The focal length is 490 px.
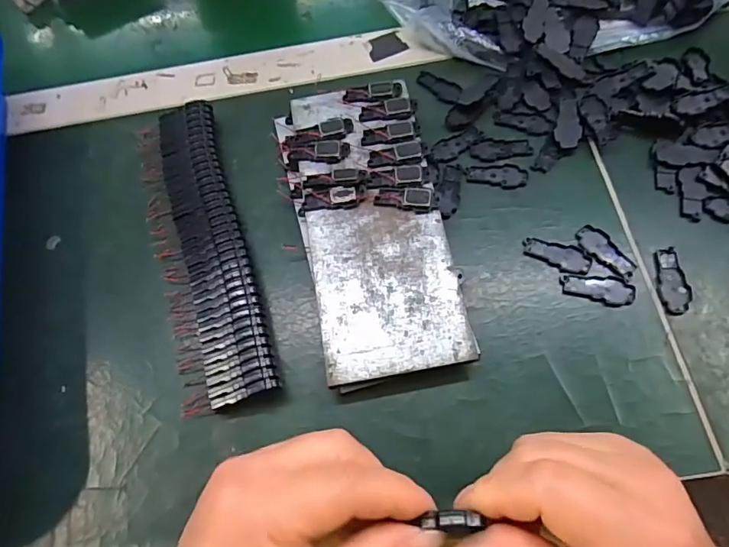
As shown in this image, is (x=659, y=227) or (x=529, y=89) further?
(x=529, y=89)

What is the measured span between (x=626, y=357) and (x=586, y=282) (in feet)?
0.151

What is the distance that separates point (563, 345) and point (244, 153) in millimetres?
240

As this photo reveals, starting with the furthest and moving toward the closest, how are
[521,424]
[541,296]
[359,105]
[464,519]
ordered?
[359,105] > [541,296] > [521,424] > [464,519]

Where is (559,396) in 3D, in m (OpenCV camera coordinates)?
(0.103, 0.065, 0.257)

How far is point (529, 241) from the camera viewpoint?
0.293 meters

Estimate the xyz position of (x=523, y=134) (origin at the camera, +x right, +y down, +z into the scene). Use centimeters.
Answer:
(10.6, -9.3, 32.6)

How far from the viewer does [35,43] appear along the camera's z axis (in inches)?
17.06

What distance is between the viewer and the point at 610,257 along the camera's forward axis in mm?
284

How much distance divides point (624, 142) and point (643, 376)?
0.499ft

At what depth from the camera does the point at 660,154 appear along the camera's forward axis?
30.7 centimetres

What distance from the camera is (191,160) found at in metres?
0.325

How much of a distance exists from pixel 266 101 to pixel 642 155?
257 millimetres

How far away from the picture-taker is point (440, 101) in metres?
0.341

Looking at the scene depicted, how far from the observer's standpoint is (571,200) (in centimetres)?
30.3

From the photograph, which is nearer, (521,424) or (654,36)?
(521,424)

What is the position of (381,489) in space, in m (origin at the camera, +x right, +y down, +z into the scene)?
(0.006, 0.078, 0.176)

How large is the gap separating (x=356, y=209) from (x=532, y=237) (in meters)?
0.108

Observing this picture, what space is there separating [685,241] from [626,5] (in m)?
0.190

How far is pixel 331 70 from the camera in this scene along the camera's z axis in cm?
36.8

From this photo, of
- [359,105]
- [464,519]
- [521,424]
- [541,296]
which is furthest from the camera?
[359,105]

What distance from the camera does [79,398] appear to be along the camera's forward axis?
0.280m
